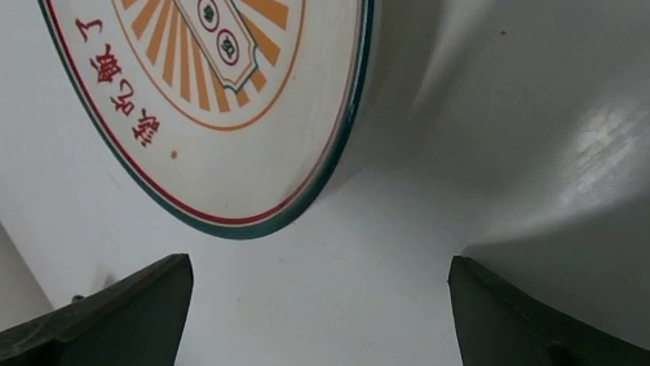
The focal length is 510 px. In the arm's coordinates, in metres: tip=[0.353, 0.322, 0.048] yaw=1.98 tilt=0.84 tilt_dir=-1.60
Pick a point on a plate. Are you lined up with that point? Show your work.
Plate: at (211, 21)
Spot straight below the gripper: (383, 231)
Gap right in the image ≈ -0.083 m
Gap up in the image ≈ 0.055 m
Image right, in the arm's axes = (cos(yaw), sin(yaw)) = (cos(1.98), sin(1.98)) = (-0.398, 0.917)
Image up, in the arm's axes = (-sin(yaw), cos(yaw)) = (-0.917, -0.398)
Move = gap right × image right + gap up × image up = -0.083 × (-0.398, 0.917) + 0.055 × (-0.917, -0.398) = (-0.017, -0.098) m
Goal = tip + move = (0.353, 0.322) + (-0.017, -0.098) = (0.336, 0.224) m
Length of the move = √((-0.017)² + (-0.098)²) = 0.099 m
Lined up (within 0.02 m)? 0.099 ≥ 0.02, so no
